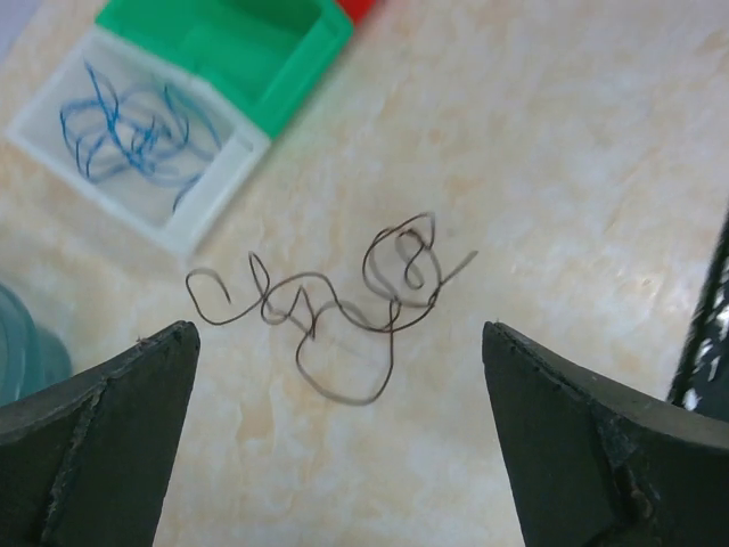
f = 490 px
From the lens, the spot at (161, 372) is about 11.8 cm away.
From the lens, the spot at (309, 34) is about 39.4 cm away.
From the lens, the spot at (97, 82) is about 41.9 cm away.
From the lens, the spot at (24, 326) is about 32.0 cm away.
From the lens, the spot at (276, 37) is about 45.5 cm away.
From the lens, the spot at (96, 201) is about 34.4 cm away.
